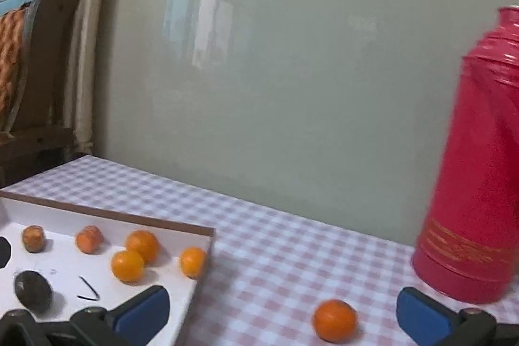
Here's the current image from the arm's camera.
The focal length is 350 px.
<question>Estimate the real-world distance between the loose orange @ (334, 320) and the checked worktop @ (293, 245). (in cm) Tell me briefly.</question>
<answer>Close to 18.5 cm.</answer>
<question>Not the length, the width: how wide is the loose orange @ (334, 320) (cm)? Tell me briefly.</question>
<answer>Something like 4.4 cm.</answer>
<question>Camera distance of the loose orange @ (334, 320) (cm)? Tell me briefly.</question>
<answer>Roughly 30.0 cm from the viewpoint.</answer>
